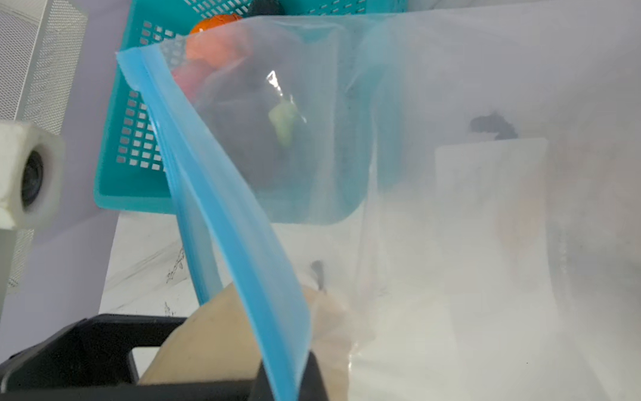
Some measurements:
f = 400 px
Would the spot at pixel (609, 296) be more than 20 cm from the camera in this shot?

Yes.

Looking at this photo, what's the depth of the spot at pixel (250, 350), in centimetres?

Roughly 10.9 cm.

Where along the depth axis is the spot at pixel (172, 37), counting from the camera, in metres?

Roughly 0.471 m.

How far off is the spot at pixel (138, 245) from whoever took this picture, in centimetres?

Roughly 54.0 cm.

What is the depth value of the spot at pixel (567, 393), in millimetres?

Roughly 247 mm.

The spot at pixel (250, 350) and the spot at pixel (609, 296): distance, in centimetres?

Roughly 21.7 cm.

